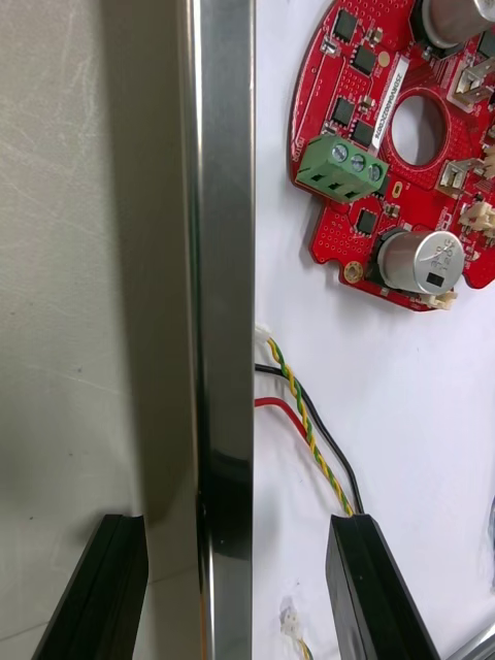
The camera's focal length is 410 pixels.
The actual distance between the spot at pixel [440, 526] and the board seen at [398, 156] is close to 16.1 cm.
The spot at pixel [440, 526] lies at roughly 18.3 cm from the camera.
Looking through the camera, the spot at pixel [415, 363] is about 14.6 cm away.
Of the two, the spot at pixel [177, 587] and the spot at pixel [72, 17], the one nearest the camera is the spot at pixel [72, 17].
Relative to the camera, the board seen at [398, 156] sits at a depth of 11.3 cm.
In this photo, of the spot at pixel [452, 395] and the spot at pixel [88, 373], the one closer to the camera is the spot at pixel [88, 373].
